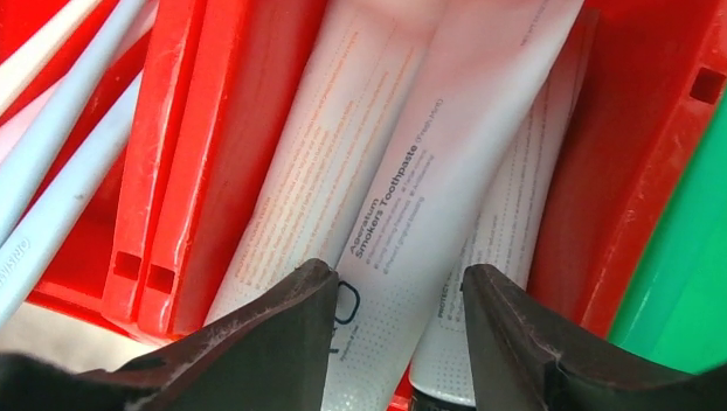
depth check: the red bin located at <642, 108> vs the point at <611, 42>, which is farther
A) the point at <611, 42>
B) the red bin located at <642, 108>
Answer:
A) the point at <611, 42>
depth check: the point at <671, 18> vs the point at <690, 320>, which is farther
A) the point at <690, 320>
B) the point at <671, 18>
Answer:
A) the point at <690, 320>
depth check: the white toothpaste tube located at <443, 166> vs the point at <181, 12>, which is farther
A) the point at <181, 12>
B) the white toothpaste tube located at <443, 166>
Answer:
B) the white toothpaste tube located at <443, 166>
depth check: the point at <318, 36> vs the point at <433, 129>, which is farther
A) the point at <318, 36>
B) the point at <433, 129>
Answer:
A) the point at <318, 36>
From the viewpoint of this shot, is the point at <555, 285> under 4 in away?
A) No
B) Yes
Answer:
A) No
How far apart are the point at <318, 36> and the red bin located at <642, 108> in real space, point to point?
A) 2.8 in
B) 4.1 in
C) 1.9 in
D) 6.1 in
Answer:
B) 4.1 in
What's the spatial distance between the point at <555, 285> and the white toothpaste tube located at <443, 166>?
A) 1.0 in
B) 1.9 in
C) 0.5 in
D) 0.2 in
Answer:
B) 1.9 in
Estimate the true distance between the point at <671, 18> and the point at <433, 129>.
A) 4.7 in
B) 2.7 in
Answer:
B) 2.7 in
